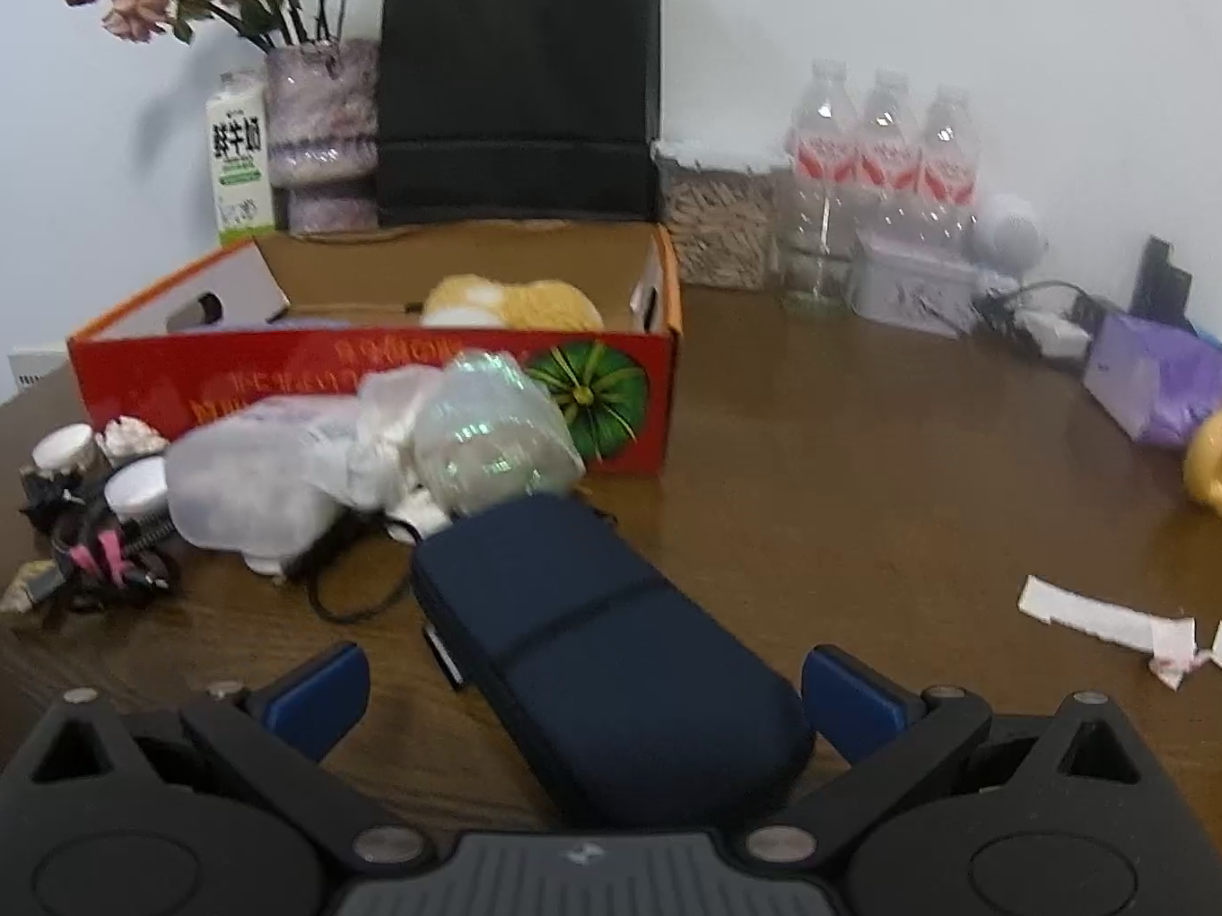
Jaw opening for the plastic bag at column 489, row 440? Best guess: 5.7 cm.
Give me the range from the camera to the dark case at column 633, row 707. I'd estimate 16.9 cm.
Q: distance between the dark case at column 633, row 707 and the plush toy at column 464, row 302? roughly 24.8 cm
